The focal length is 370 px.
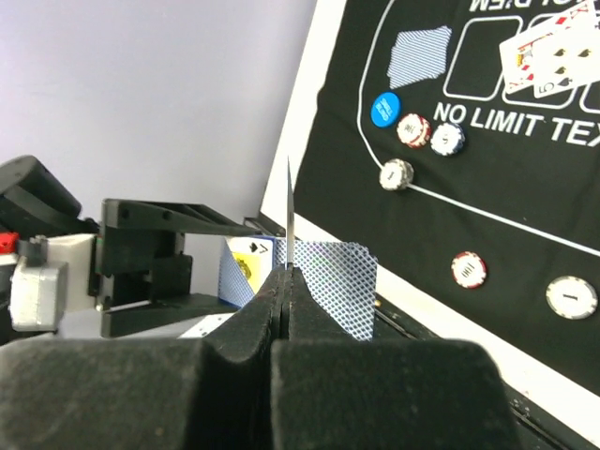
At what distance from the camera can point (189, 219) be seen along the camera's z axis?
0.312 meters

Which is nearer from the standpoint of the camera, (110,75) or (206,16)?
(110,75)

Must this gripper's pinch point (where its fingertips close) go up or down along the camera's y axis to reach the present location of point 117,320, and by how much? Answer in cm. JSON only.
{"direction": "down", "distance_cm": 5.2}

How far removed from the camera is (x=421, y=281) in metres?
0.485

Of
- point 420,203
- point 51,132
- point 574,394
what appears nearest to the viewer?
point 574,394

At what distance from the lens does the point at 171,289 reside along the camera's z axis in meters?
0.333

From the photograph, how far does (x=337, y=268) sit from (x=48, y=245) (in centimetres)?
20.2

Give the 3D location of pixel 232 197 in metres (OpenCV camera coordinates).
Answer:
(-0.151, -0.064, 0.802)

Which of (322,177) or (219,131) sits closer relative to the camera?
(322,177)

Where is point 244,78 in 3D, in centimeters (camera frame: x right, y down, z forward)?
(-11.3, -28.9, 71.4)

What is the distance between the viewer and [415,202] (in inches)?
19.62

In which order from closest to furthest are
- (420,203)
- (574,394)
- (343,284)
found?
(343,284)
(574,394)
(420,203)

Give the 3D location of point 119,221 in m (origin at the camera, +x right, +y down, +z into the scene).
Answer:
(-0.138, -0.004, 0.276)

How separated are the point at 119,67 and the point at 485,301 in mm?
631

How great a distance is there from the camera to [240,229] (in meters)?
0.321

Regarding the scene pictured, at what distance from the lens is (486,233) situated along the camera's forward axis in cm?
42.3

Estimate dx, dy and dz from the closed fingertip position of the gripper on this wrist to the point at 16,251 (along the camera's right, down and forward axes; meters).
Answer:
(-0.182, -0.003, 0.090)

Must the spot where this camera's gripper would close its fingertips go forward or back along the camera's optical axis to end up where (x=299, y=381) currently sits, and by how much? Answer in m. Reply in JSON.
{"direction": "back", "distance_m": 0.116}

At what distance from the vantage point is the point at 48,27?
0.519 meters

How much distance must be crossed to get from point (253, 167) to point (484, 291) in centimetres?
53.6

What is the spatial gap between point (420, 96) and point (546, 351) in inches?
13.53

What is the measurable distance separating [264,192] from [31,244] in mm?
602

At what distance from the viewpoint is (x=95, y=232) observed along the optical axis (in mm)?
337

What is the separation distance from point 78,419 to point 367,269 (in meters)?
0.198

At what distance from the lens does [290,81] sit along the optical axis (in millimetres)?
773

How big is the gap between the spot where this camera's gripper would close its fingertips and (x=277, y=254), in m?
0.129
